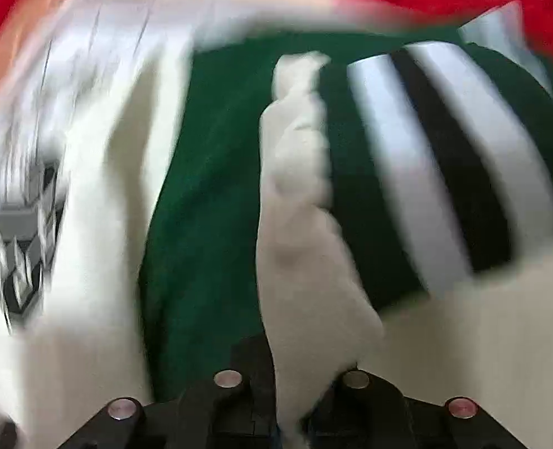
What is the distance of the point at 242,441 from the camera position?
0.060m

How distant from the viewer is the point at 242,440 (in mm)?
60

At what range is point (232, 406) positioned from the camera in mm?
68

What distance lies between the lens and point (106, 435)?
52 mm
